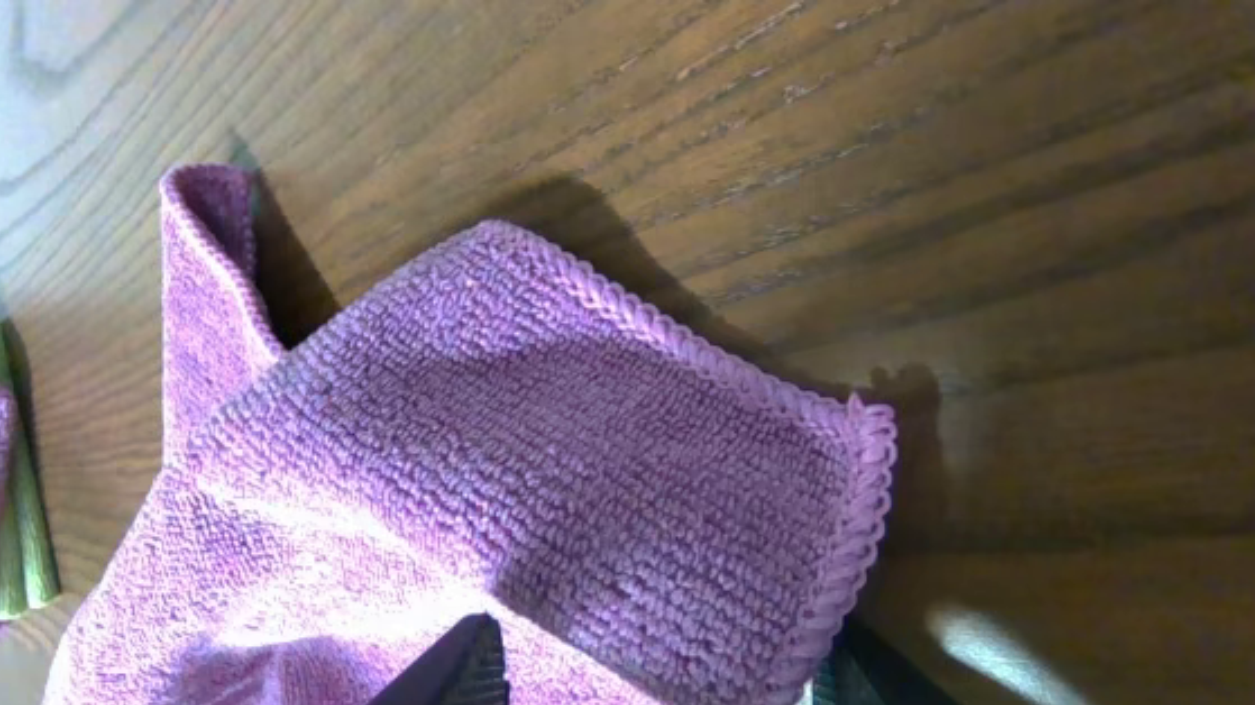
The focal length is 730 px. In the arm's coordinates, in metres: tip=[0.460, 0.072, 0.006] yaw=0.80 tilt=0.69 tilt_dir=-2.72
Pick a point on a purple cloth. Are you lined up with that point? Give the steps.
Purple cloth: at (508, 456)
Going straight down, the gripper lands at: (714, 622)
Error right in the picture ≈ -0.016 m
Error up in the picture ≈ 0.028 m
Picture right, in the arm's axes = (cos(yaw), sin(yaw)) = (cos(0.80), sin(0.80)) = (0.697, 0.717)
Picture up, in the arm's axes = (-sin(yaw), cos(yaw)) = (-0.717, 0.697)
Move = error right * picture right + error up * picture up = -0.016 * (0.697, 0.717) + 0.028 * (-0.717, 0.697) = (-0.031, 0.008) m
Target = tip + move = (0.460, 0.072) + (-0.031, 0.008) = (0.429, 0.080) m
Length of the move = sqrt((-0.031)^2 + 0.008^2) = 0.032 m
Lined up (within 0.02 m)? 0.032 >= 0.02, so no
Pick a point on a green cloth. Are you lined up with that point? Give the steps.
Green cloth: at (23, 564)
Going straight down, the gripper lands at: (714, 622)
Error right in the picture ≈ -0.407 m
Error up in the picture ≈ -0.099 m (measured parallel to the ground, though from here the point appears above the landing spot)
Picture right, in the arm's axes = (cos(yaw), sin(yaw)) = (cos(0.80), sin(0.80)) = (0.697, 0.717)
Picture up, in the arm's axes = (-sin(yaw), cos(yaw)) = (-0.717, 0.697)
Move = error right * picture right + error up * picture up = -0.407 * (0.697, 0.717) + (-0.099) * (-0.717, 0.697) = (-0.213, -0.361) m
Target = tip + move = (0.460, 0.072) + (-0.213, -0.361) = (0.247, -0.289) m
Length of the move = sqrt((-0.213)^2 + (-0.361)^2) = 0.419 m
Lined up (within 0.02 m)? 0.419 >= 0.02, so no
